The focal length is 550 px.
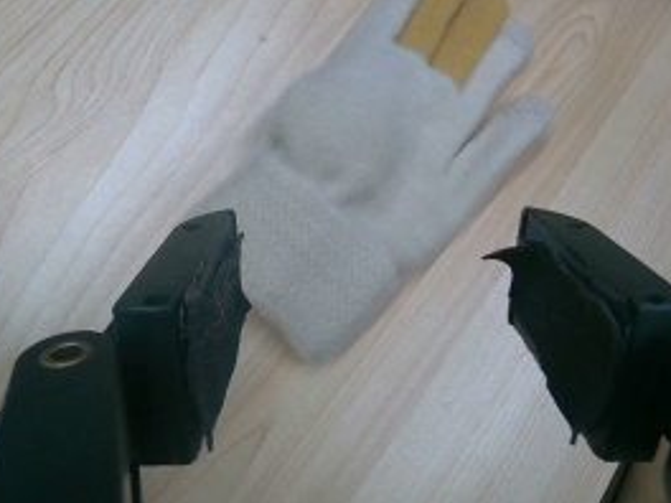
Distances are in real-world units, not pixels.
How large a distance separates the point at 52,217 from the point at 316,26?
147mm

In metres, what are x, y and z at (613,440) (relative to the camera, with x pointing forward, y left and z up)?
(0.079, -0.041, -0.028)

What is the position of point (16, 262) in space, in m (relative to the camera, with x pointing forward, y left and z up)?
(0.212, 0.122, -0.004)

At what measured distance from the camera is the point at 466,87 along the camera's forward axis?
0.829 feet

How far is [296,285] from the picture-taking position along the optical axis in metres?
0.209

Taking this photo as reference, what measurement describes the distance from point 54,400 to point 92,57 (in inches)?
8.58

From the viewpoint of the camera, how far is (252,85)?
0.821 feet

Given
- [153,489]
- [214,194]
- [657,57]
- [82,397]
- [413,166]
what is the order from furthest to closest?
[657,57] > [413,166] > [214,194] > [153,489] > [82,397]

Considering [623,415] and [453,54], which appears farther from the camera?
[453,54]

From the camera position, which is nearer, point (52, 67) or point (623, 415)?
point (623, 415)

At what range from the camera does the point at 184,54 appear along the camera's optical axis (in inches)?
9.83

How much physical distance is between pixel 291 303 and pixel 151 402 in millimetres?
129

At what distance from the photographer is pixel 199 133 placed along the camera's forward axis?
0.239m

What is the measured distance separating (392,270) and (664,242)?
0.452 ft

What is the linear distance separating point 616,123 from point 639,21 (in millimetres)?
68

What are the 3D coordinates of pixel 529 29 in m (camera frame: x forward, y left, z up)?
(0.283, -0.100, 0.114)

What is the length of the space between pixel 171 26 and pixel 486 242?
17.3cm

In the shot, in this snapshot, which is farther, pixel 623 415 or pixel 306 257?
pixel 306 257

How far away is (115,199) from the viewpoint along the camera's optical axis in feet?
0.738

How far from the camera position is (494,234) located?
0.246m

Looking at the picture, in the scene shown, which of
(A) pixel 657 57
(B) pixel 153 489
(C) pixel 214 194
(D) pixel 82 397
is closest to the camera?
(D) pixel 82 397

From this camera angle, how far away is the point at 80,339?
75 millimetres

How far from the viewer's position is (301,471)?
0.205 m
